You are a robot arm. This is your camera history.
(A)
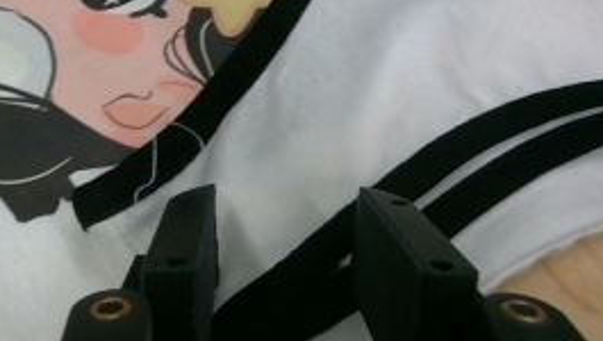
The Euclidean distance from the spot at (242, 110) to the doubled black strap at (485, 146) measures 64 mm.
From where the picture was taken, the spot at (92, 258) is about 102 mm away.
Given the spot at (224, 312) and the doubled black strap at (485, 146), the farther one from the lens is the doubled black strap at (485, 146).
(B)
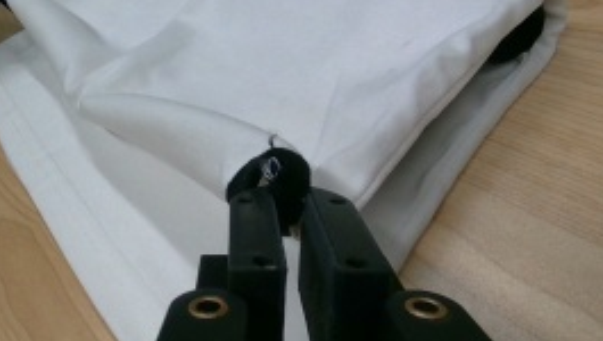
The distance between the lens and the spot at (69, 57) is 251 mm.
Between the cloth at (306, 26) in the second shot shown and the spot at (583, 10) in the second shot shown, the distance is 103 mm.
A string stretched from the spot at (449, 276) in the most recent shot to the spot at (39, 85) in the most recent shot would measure 269 mm.
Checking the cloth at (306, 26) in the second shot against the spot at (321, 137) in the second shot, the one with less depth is the spot at (321, 137) in the second shot.
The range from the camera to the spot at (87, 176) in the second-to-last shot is 110 mm.
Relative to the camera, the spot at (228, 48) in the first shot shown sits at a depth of 135 mm.
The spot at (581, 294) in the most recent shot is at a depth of 130 mm.
